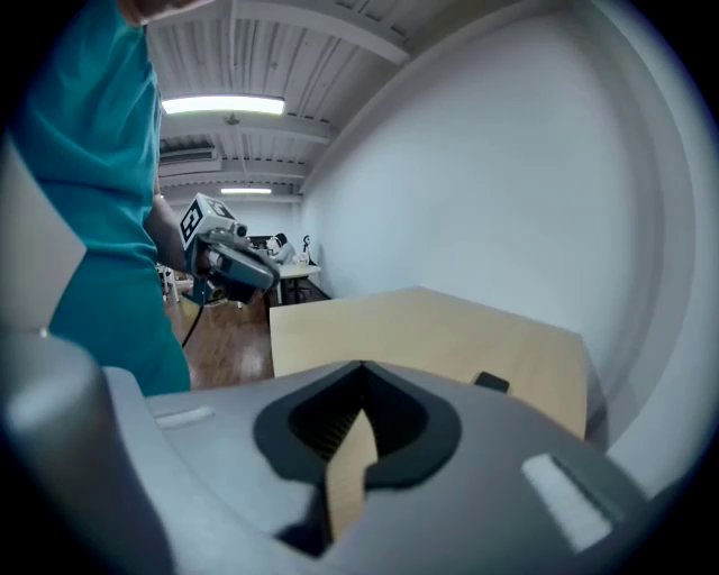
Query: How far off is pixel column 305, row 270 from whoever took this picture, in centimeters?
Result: 182.7 centimeters from the camera.
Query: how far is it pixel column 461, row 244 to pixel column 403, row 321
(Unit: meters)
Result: Best guess: 0.616 meters.
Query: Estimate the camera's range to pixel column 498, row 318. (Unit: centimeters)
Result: The depth is 62.1 centimeters.
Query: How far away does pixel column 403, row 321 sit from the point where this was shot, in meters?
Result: Pixel column 403, row 321 sits about 0.638 meters away.
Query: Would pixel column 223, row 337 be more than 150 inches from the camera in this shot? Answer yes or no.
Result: No.
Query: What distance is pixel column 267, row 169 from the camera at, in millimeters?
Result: Somewhere near 3077 millimeters.
